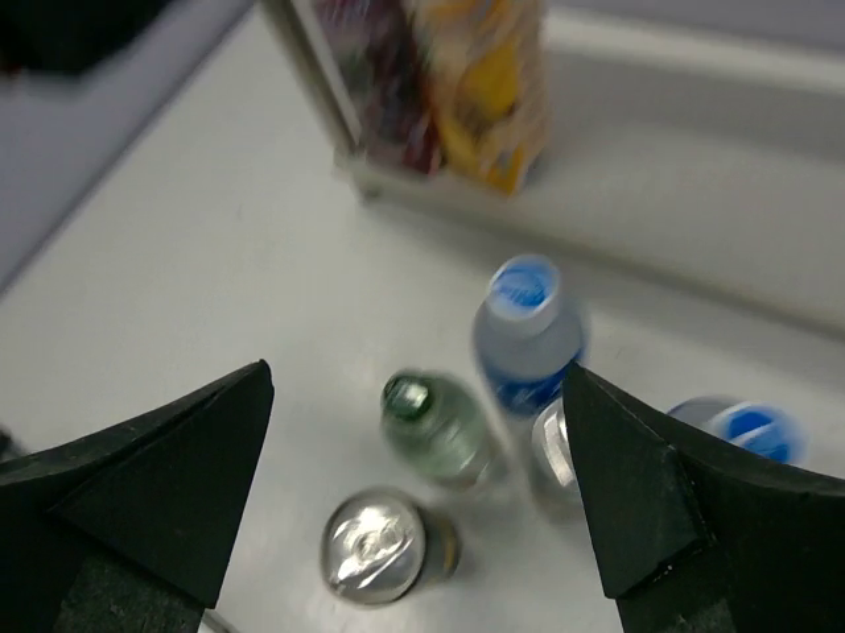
Compared with the jaws, the bottle at 526,330 is off to the right.
Only counting the approach direction, the bottle at 526,330 is forward of the fingertip plane by 2.7 inches.
For the fingers to line up with the dark can at 386,547, the hand should shift 0.8 inches left.
